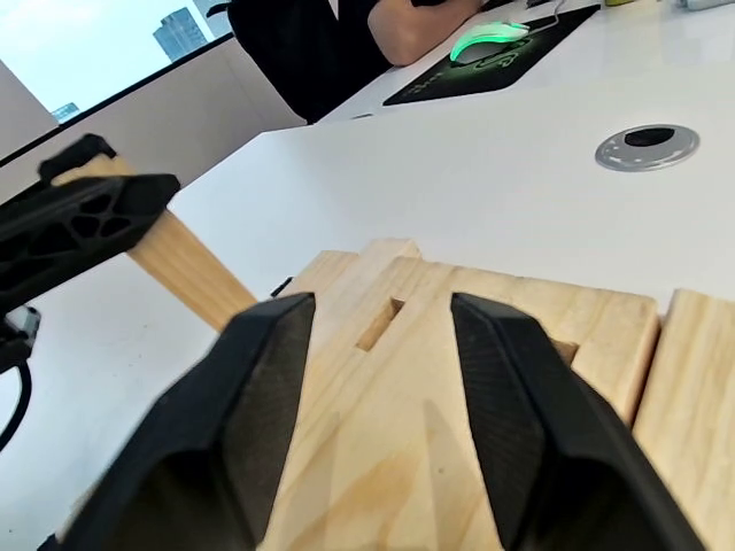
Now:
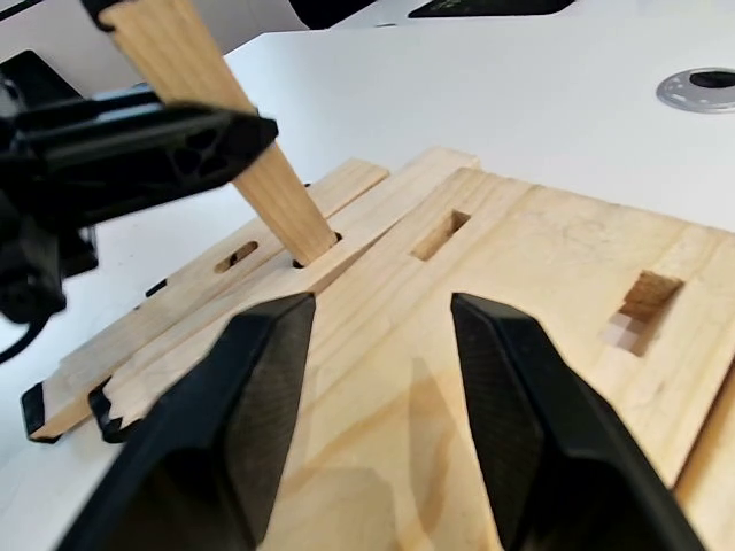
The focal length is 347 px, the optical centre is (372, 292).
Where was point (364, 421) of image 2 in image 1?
[317, 519]
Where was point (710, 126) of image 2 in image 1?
[641, 182]
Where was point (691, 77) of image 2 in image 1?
[626, 137]
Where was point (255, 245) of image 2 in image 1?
hidden
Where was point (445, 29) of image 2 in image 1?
[410, 114]
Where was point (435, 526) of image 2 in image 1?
out of view
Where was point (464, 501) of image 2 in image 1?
out of view
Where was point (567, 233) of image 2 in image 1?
hidden
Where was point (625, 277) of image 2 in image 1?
hidden
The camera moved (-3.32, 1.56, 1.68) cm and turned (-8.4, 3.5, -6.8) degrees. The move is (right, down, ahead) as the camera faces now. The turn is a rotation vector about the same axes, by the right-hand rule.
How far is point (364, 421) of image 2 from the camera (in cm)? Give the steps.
Same point in image 1: (317, 519)
Lens distortion: small
Without the rotation = (317, 519) rotated by (8.4, -3.5, 6.8) degrees = (278, 446)
Parallax in x = 278 − 364 = -86 px
Pixels from centre = 278 − 372 = -94 px
Depth = (focal length × move right − pixels from centre × move ahead) ÷ parallax = (347 × (-3.32) − (-94) × 1.68) ÷ (-86) = (-1152.04 − (-157.92)) ÷ (-86) = -994.12 ÷ (-86) = 11.6 cm
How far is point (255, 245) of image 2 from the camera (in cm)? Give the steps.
Same point in image 1: hidden, so can't triangulate
Depth by eye ≈ 21.3 cm
